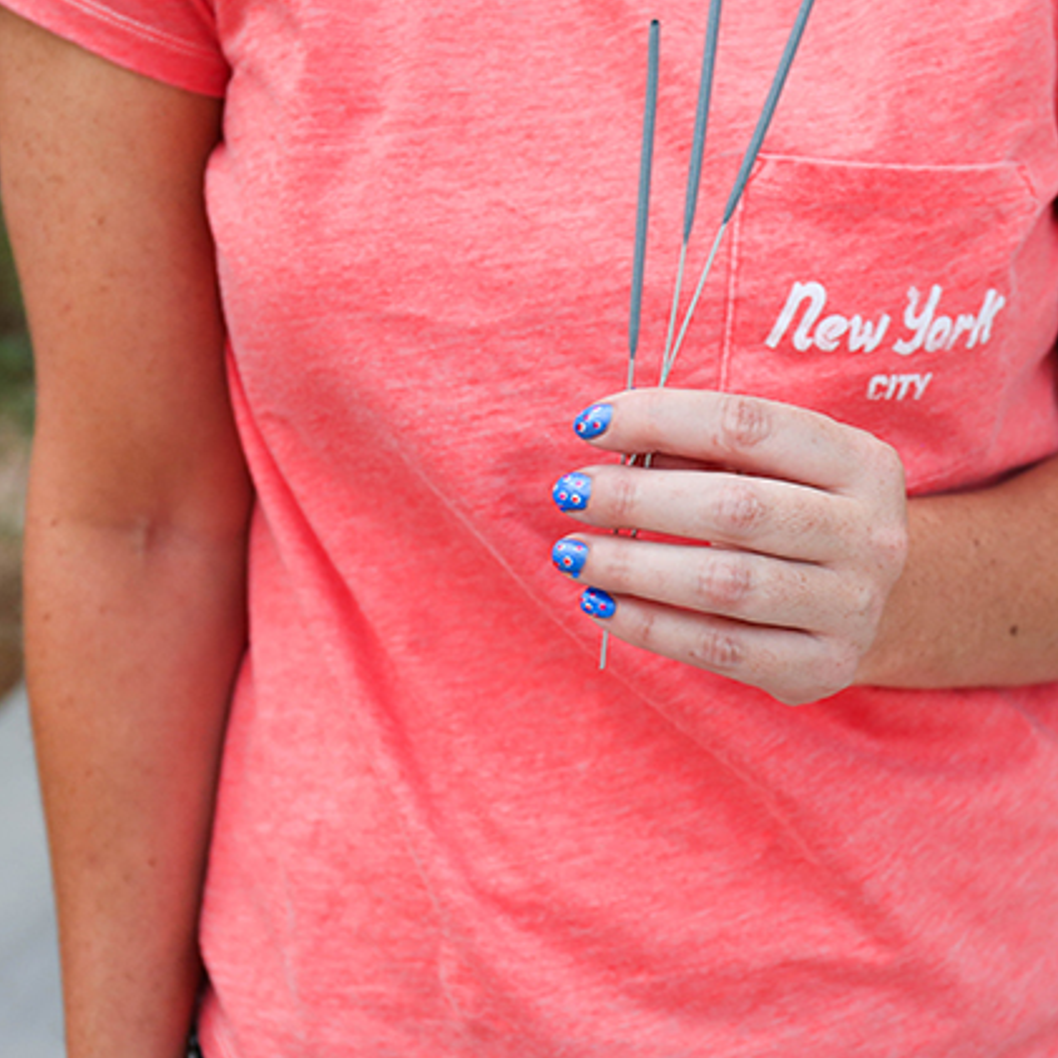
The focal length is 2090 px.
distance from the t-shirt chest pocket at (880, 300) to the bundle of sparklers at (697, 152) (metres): 0.085
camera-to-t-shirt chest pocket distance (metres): 0.733
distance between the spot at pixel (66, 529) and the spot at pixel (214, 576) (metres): 0.061
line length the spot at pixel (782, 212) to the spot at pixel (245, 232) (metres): 0.190
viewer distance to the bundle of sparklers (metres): 0.706
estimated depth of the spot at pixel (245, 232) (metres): 0.738
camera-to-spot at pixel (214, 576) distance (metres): 0.843
